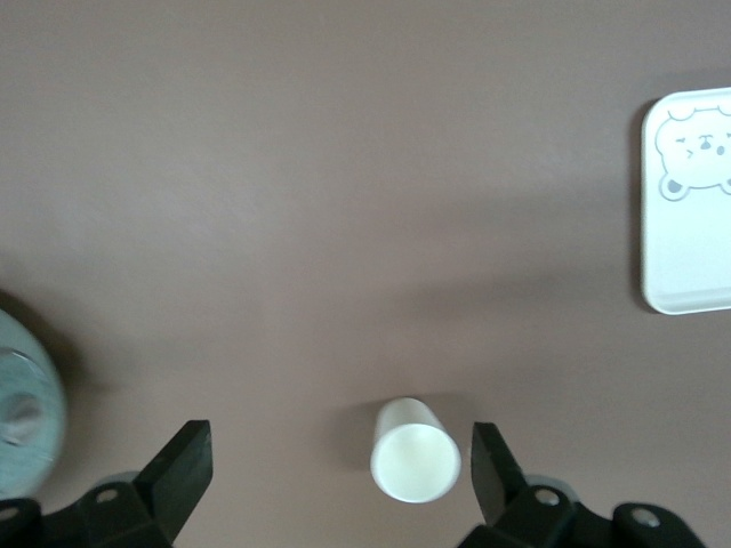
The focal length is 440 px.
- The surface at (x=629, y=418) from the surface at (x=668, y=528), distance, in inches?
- Around 18.5 inches, point to point.
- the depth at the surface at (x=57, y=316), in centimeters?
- The camera is 45.3 centimeters from the surface at (x=57, y=316).
